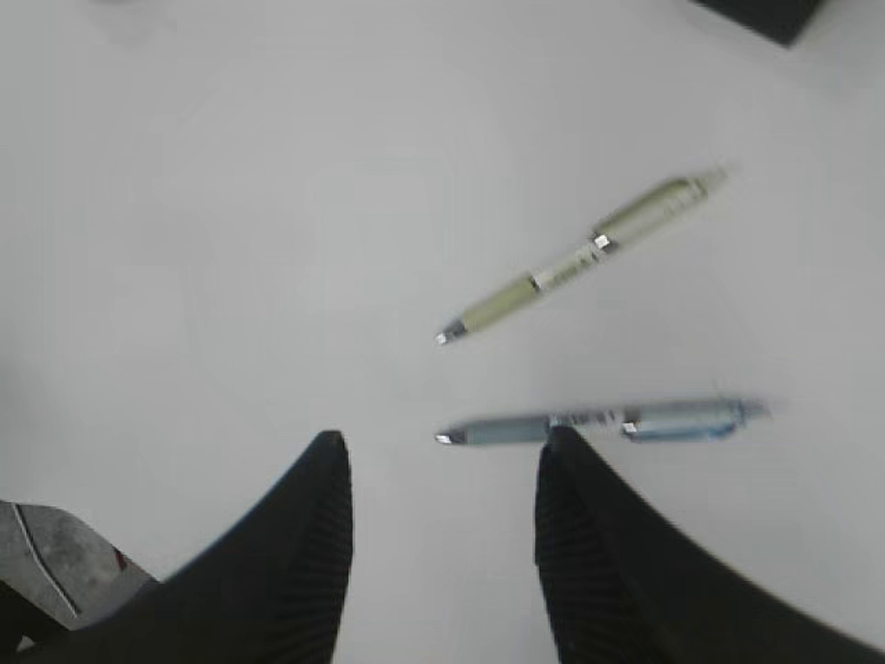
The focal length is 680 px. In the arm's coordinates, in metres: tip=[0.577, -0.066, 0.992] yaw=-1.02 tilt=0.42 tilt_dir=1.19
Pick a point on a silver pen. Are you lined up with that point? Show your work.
Silver pen: pixel (714, 418)
Spot straight below the gripper: (542, 318)
Error right in the picture ≈ 0.077 m
Error up in the picture ≈ -0.041 m
Picture right, in the arm's axes = (cos(yaw), sin(yaw)) = (cos(-1.02), sin(-1.02)) = (0.523, -0.852)
Picture up, in the arm's axes = (-sin(yaw), cos(yaw)) = (0.852, 0.523)
Move = error right * picture right + error up * picture up = 0.077 * (0.523, -0.852) + (-0.041) * (0.852, 0.523) = (0.005, -0.087) m
Goal = tip + move = (0.577, -0.066) + (0.005, -0.087) = (0.582, -0.153) m
Length of the move = sqrt(0.005^2 + (-0.087)^2) = 0.087 m
Lined up (within 0.02 m)? 0.087 >= 0.02, so no
